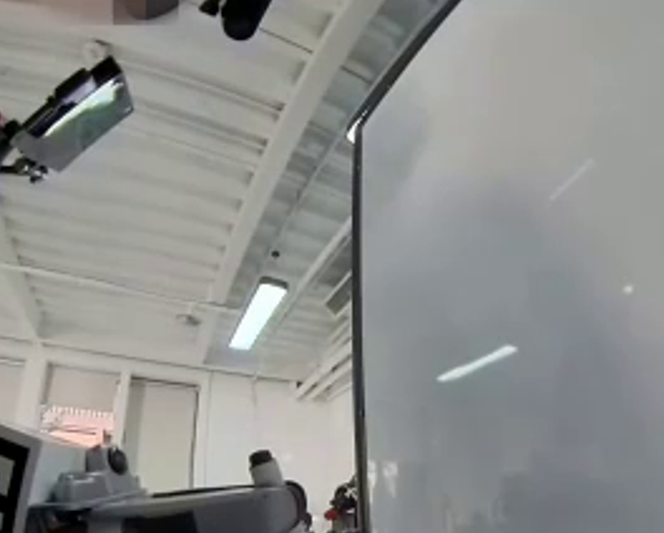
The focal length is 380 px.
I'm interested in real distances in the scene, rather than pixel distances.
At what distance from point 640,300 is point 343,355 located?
368.0 centimetres

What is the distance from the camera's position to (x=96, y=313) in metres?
3.62

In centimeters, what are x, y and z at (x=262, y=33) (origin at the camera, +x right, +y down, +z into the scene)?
(-32.7, -100.4, 164.7)

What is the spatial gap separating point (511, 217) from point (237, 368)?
15.227 feet

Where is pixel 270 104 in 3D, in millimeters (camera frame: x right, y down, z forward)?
(-324, -817, 1986)

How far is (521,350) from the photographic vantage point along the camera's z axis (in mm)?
204

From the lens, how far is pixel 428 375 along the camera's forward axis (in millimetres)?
281

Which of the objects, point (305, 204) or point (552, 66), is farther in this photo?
point (305, 204)

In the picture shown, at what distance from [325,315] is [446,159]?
11.000 feet

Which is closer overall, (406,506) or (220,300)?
(406,506)

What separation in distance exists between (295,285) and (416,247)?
114.30 inches

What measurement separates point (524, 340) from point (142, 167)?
251.1 centimetres

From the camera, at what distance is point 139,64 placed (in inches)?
69.93

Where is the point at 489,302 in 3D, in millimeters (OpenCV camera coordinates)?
(106, 22, 243)

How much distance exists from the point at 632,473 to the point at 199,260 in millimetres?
3142

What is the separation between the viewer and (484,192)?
0.29 metres

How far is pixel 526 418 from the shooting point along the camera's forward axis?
18.3 centimetres

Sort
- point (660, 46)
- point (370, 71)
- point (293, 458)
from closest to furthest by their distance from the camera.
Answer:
point (660, 46), point (370, 71), point (293, 458)

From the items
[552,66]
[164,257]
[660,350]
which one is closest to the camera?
[660,350]

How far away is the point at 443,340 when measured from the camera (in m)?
0.28

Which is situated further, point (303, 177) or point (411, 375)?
point (303, 177)

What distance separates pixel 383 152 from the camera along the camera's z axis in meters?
0.50

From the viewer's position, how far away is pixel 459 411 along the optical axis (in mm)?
237
